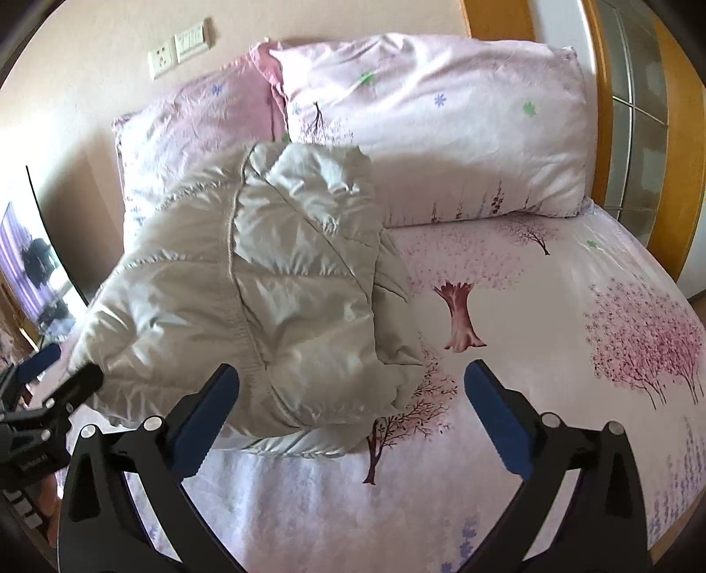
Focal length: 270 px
Range to the spot at column 458, row 488? Answer in a sentence. Relative to the camera, the spot at column 458, row 488 sits at a depth of 136 mm.
Answer this for the image: the spot at column 558, row 249 closer to the camera than the spot at column 221, row 460? Return a boolean. False
how far between the spot at column 221, row 460 and the spot at column 558, row 249
Answer in a sentence. In the real scene, the spot at column 221, row 460 and the spot at column 558, row 249 are separated by 471 mm, point to point.
Of the spot at column 145, row 359 and the spot at column 425, row 486, which is a longer way from the camera? Answer in a sentence. Between the spot at column 145, row 359 and the spot at column 425, row 486, the object deeper in the scene is the spot at column 425, row 486.
